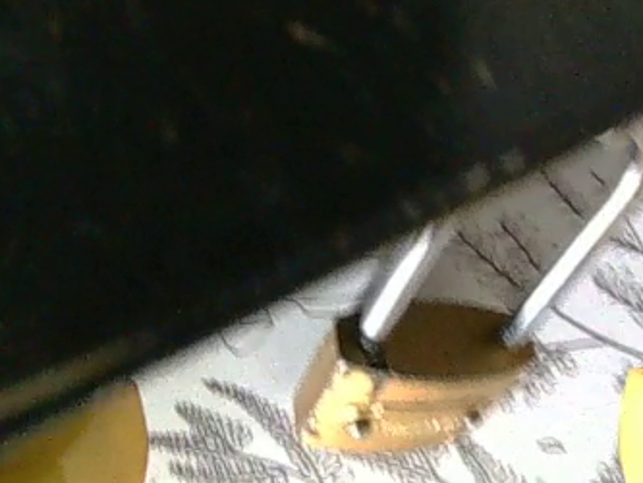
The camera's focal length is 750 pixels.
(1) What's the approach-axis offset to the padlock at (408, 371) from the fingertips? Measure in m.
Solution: 0.009 m.
